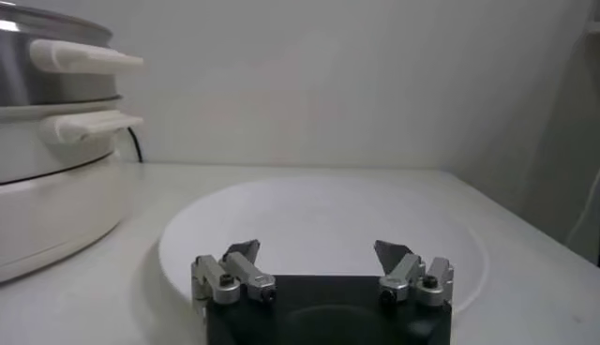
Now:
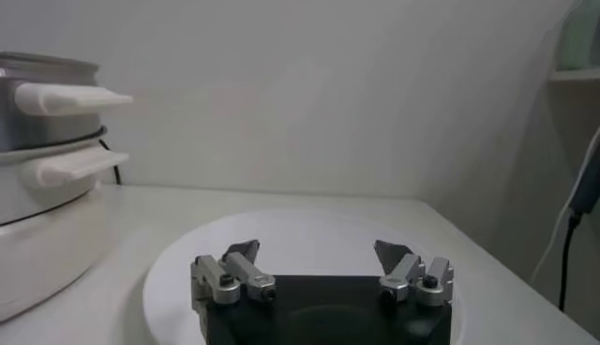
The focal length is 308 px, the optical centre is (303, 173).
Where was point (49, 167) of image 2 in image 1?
[66, 122]
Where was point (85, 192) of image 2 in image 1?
[104, 156]
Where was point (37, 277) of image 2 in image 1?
[63, 233]
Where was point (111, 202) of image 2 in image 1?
[133, 177]
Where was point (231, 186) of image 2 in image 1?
[248, 160]
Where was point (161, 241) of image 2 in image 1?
[180, 208]
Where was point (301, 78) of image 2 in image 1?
[315, 46]
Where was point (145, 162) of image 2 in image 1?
[165, 139]
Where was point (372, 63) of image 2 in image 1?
[388, 26]
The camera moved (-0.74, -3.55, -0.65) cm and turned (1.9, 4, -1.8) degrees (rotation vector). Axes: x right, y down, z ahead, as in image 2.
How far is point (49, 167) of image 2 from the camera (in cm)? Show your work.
Match in image 1: (66, 122)
Lens distortion: small
With the camera's turn undone = (66, 122) rotated by (-1.9, -4, 1.8) degrees = (33, 122)
Disparity in y = 122 − 167 = -45 px
Pixels from centre = 122 − 173 = -51 px
Depth = (focal length × move down − pixels from centre × move ahead) / disparity = (308 × (-3.55) − (-51) × (-0.65)) / (-45) = (-1093.4 − 33.15) / (-45) = -1126.55 / (-45) = 25.0 cm
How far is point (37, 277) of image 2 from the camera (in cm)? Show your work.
Match in image 1: (63, 233)
Lens distortion: small
With the camera's turn undone = (63, 233) rotated by (-1.9, -4, 1.8) degrees = (22, 239)
Disparity in y = 239 − 277 = -38 px
Pixels from centre = 239 − 173 = 66 px
Depth = (focal length × move down − pixels from centre × move ahead) / disparity = (308 × (-3.55) − 66 × (-0.65)) / (-38) = (-1093.4 − (-42.9)) / (-38) = -1050.5 / (-38) = 27.6 cm
